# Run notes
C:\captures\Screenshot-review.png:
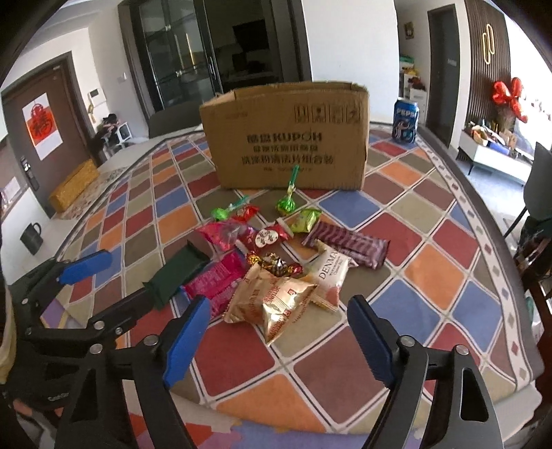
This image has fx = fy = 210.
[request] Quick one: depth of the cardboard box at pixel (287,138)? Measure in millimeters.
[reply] 260 mm
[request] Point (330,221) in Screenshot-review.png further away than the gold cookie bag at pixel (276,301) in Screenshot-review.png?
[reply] Yes
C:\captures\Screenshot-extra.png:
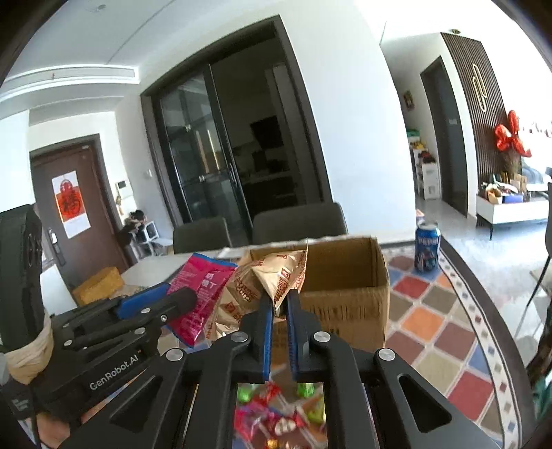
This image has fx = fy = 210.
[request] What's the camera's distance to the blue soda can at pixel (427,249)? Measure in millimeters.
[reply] 384 mm
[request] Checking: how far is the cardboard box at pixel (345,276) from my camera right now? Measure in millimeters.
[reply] 368 mm
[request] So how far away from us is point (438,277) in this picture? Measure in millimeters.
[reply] 375 mm
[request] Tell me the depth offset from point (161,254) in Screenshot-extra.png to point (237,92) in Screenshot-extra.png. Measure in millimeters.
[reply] -413 mm
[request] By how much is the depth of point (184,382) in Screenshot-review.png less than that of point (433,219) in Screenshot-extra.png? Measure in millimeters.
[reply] 2068 mm
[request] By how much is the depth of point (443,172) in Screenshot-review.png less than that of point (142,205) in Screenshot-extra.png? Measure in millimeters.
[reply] 1705 mm
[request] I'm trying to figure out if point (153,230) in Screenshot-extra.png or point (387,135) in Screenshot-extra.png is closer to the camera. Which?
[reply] Point (387,135) in Screenshot-extra.png
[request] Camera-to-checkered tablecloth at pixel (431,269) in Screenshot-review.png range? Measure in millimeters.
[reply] 198 mm
